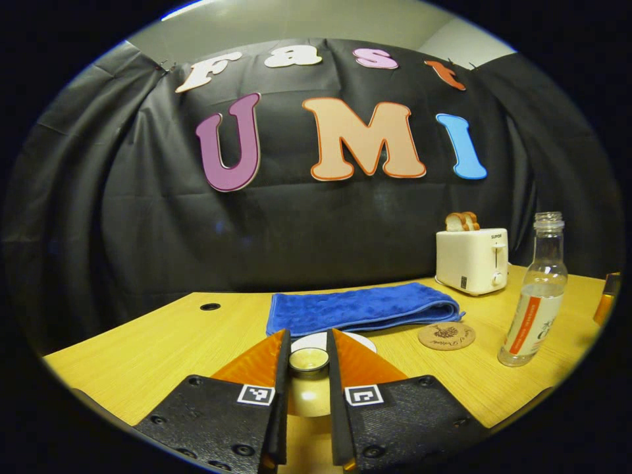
Need to know if the surface at column 177, row 193 is further from the camera than the surface at column 384, row 324. Yep
Roughly how much farther back than the surface at column 347, row 360 is the surface at column 432, row 351? Roughly 0.102 m
Say the depth of the surface at column 440, row 178. Roughly 0.551 m
From the camera, how far is the surface at column 484, row 234? Roughly 0.326 m
Report the depth value at the surface at column 297, row 295. Roughly 0.421 m
